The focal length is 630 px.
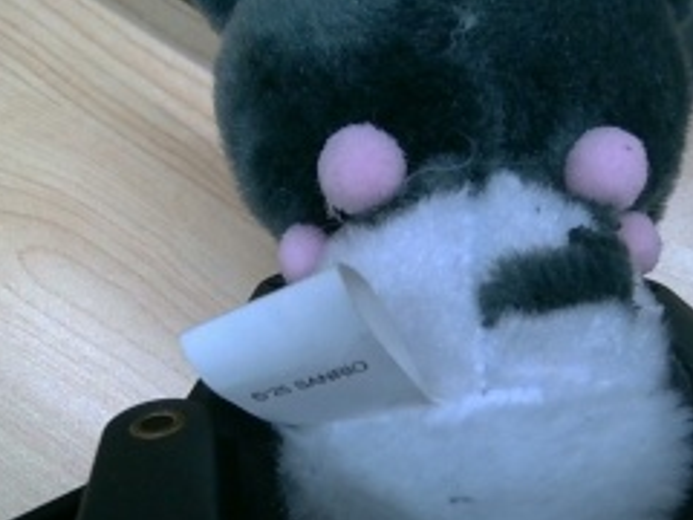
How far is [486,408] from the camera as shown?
59mm

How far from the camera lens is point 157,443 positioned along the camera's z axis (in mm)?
70

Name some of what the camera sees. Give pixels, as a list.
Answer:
- white label [293, 351]

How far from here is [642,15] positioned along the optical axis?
6.7cm

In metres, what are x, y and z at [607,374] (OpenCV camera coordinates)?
(0.027, 0.012, 0.061)

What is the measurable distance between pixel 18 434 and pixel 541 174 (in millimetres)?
181

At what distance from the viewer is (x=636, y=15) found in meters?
0.07

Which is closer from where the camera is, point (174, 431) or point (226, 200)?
point (174, 431)

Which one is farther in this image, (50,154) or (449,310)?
(50,154)

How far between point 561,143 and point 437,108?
14 millimetres

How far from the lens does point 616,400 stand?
0.06 m

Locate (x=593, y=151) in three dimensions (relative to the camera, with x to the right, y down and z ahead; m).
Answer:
(0.026, -0.011, 0.064)

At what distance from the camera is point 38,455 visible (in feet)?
0.62

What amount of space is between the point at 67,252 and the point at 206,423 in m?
0.14

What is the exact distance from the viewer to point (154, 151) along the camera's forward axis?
0.20 meters

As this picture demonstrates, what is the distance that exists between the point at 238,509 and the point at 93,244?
14.1 centimetres

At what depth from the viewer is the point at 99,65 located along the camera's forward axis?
208mm
